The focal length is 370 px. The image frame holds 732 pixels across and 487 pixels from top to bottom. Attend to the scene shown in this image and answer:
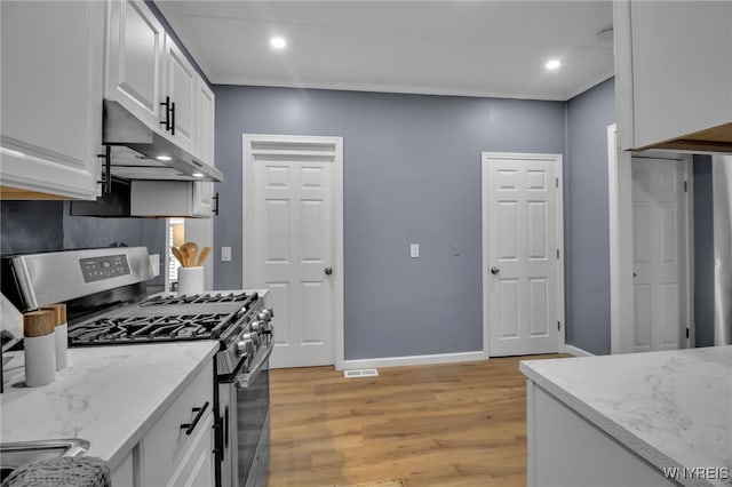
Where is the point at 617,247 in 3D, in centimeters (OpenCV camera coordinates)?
(214, 3, 313)

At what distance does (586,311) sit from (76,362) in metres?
3.88

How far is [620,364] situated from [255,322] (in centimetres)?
132

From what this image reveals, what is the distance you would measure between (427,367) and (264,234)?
6.41 ft

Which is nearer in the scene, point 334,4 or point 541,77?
point 334,4

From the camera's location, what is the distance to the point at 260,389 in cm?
168

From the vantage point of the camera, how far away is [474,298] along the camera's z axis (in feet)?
11.9

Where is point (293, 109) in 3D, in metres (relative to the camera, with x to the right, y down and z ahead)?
(-0.67, -1.24, 3.37)

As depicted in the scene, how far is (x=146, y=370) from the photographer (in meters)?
0.97

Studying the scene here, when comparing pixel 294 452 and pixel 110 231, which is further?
pixel 294 452

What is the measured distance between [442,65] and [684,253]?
100 inches

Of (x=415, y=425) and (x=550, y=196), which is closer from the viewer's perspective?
(x=415, y=425)

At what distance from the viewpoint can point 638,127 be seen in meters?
0.75

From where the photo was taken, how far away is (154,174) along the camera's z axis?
5.91 ft

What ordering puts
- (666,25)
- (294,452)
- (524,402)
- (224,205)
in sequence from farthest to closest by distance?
(224,205), (524,402), (294,452), (666,25)

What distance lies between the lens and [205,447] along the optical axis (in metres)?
1.08

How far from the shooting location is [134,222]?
2.01 meters

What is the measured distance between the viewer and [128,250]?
1884 mm

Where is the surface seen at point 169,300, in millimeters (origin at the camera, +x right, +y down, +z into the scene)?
(-1048, 302, 1956)

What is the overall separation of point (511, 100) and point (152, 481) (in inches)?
158

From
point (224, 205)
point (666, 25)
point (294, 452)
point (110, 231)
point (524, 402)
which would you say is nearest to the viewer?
point (666, 25)

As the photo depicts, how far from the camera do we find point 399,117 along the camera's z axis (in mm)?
3510

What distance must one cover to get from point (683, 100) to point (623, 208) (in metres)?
2.06
